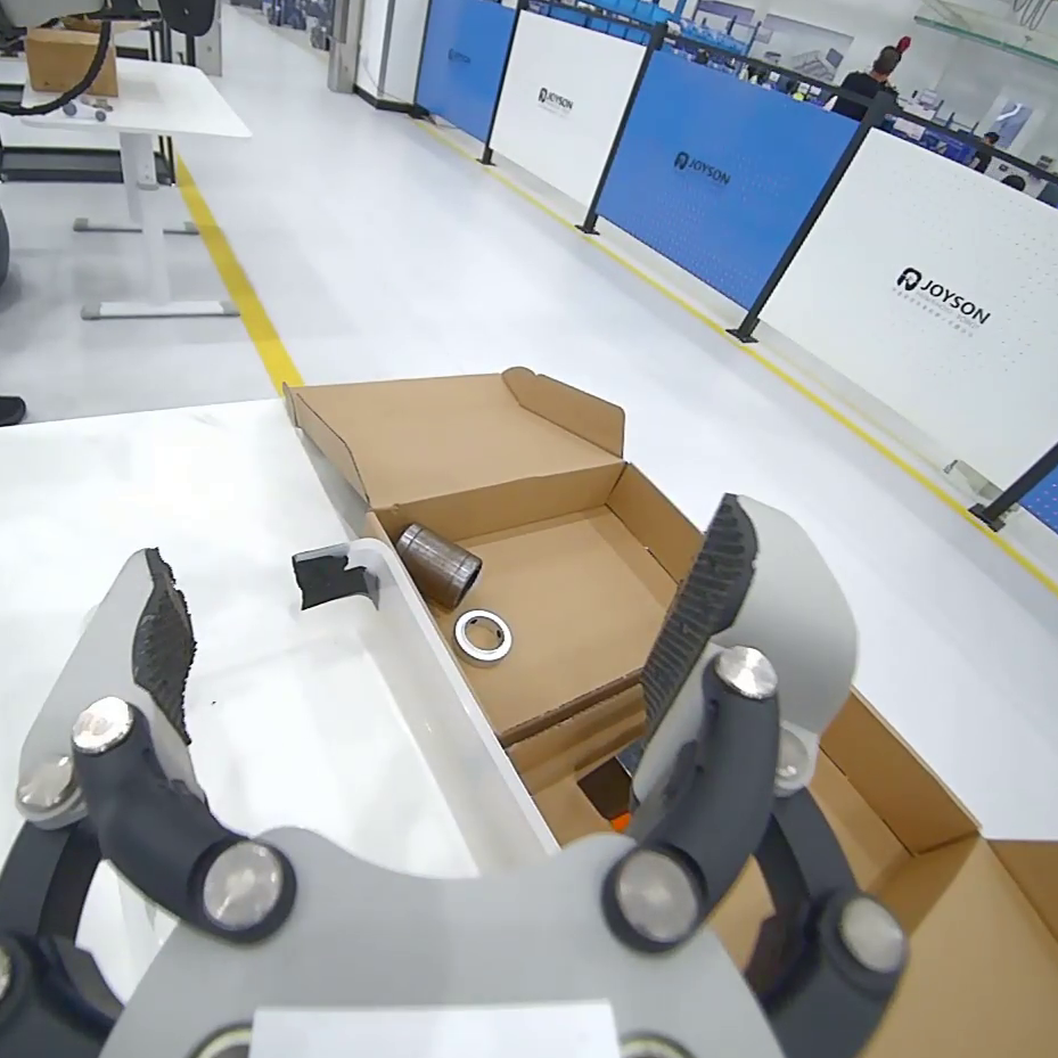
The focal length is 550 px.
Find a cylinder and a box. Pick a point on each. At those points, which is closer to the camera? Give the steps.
Cylinder: at (444, 573), depth ≈ 46.7 cm
Box: at (510, 464), depth ≈ 57.9 cm
Compare the depths: 46.7 < 57.9
Closer: cylinder
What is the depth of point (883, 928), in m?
0.06
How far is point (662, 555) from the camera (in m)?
0.58
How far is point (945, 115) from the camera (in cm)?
263.4
